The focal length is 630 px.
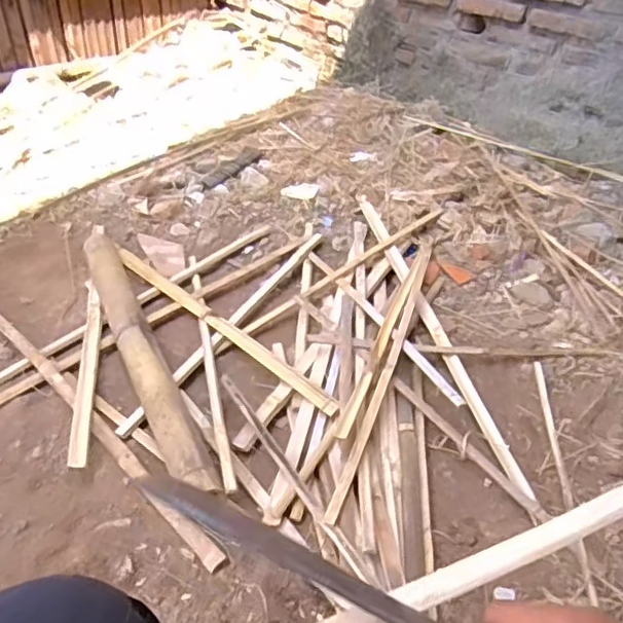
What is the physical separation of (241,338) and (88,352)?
0.288 m

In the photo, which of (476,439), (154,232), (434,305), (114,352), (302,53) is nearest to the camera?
(476,439)

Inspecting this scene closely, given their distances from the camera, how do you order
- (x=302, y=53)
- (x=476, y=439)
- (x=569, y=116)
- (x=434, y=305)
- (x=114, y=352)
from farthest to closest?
(x=302, y=53) > (x=569, y=116) > (x=434, y=305) > (x=114, y=352) > (x=476, y=439)

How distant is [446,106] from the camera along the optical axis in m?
2.204

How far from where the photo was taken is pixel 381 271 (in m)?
1.467

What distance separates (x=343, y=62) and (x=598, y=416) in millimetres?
1785

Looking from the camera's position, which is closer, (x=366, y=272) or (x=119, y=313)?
(x=119, y=313)

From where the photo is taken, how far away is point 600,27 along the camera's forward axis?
1871 mm

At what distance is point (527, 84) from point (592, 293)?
0.914 meters

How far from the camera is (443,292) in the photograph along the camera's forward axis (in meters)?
1.456

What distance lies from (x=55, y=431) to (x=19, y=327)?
0.987ft

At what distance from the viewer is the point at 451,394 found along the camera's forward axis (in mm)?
1106

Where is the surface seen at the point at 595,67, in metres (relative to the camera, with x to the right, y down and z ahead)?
(0.855, -0.735, 1.910)

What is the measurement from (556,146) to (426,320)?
103.4 cm

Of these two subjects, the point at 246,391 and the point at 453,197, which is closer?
the point at 246,391

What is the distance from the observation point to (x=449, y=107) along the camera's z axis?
86.46 inches

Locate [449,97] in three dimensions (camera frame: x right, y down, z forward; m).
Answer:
(0.479, -0.743, 2.200)

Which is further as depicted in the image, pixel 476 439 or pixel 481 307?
pixel 481 307

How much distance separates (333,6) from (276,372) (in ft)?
6.089

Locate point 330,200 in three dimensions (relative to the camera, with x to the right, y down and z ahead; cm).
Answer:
(5.2, -30.1, 173.0)

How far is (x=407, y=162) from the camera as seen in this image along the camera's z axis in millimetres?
1866

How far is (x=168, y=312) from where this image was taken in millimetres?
1342

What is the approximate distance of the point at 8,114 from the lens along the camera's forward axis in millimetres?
2123
